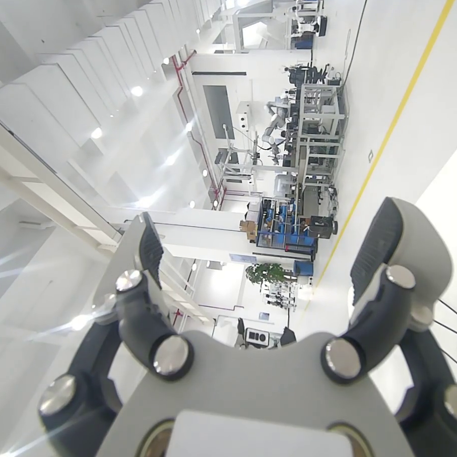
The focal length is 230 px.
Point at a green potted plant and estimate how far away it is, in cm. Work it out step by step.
Position in the image: (264, 273)
Endpoints: (246, 275), (286, 271)
Span in pixels = sqrt((286 - 246)^2 + (275 - 271)^2) = 40 px
Actual span ≈ 111.0 cm
Distance = focal length * actual span / span in pixels = 230 * 111.0 / 40 = 638.2 cm
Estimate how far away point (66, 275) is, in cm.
516.4
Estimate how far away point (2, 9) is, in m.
3.364
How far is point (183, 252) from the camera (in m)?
6.344
